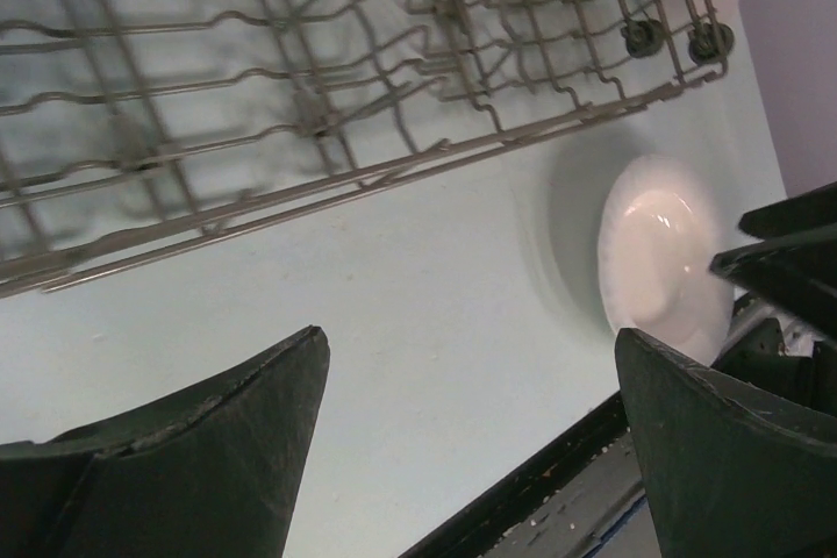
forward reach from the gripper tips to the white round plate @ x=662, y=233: 233 millimetres.
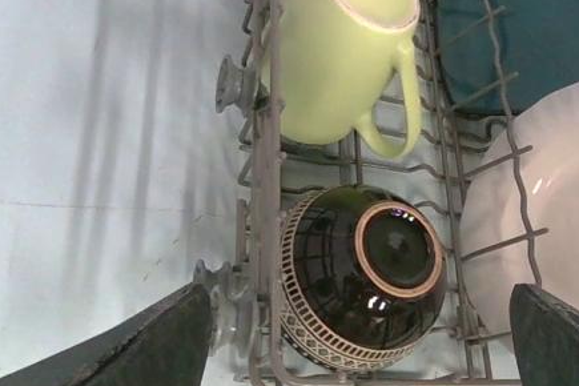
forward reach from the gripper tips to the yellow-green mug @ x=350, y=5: 193 millimetres.
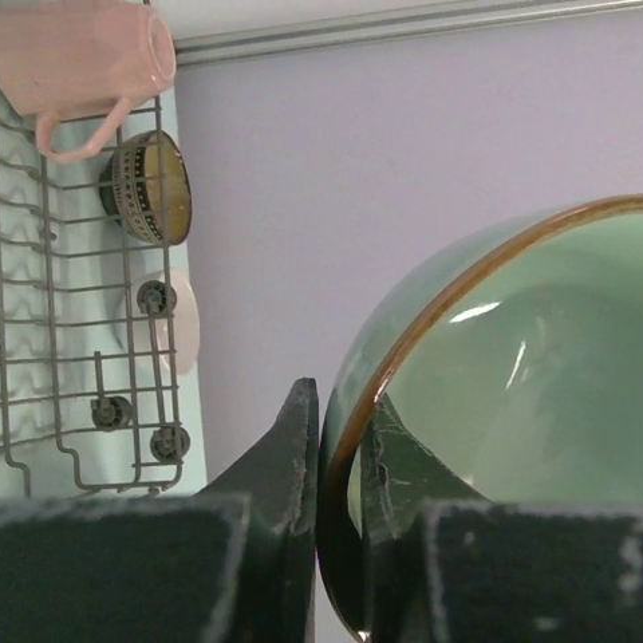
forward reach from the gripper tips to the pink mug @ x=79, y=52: 320 millimetres.
